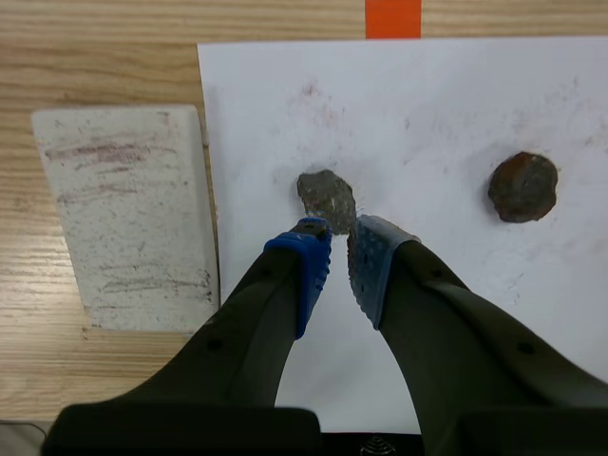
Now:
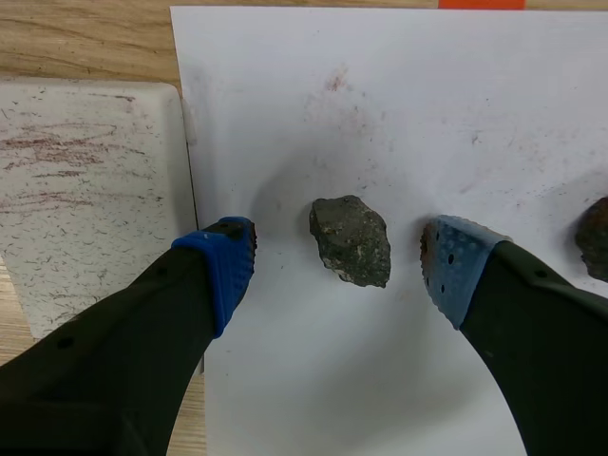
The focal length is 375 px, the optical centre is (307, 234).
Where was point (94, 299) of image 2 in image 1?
[134, 269]
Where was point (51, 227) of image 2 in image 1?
[105, 212]
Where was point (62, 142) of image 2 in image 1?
[117, 147]
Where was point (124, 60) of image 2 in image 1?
[159, 90]
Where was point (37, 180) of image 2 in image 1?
[98, 175]
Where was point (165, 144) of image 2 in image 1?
[190, 144]
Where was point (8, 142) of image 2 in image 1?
[79, 149]
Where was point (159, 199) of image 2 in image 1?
[185, 183]
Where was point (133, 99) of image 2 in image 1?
[169, 114]
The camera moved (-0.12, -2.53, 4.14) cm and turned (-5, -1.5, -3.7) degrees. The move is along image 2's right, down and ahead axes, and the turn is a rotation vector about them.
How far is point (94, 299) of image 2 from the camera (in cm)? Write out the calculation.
Same point in image 1: (134, 269)
Lens distortion: small
Without the rotation = (134, 269) rotated by (5, 1.5, 3.7) degrees = (145, 225)
Shift in y = 225 - 299 = -74 px
Pixels from centre = 225 - 234 = -9 px
Depth = (focal length × move down - pixels from centre × move ahead) / shift = (375 × (-2.53) - (-9) × 4.14) / (-74) = (-948.75 - (-37.26)) / (-74) = -911.49 / (-74) = 12.3 cm
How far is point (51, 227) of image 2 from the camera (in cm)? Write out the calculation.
Same point in image 1: (105, 212)
Lens distortion: small
Without the rotation = (105, 212) rotated by (5, 1.5, 3.7) degrees = (118, 167)
Shift in x = 118 - 51 = 67 px
Pixels from centre = 118 - 307 = -189 px
Depth = (focal length × move right - pixels from centre × move ahead) / shift = (375 × (-0.12) - (-189) × 4.14) / 67 = (-45 - (-782.46)) / 67 = 737.46 / 67 = 11.0 cm
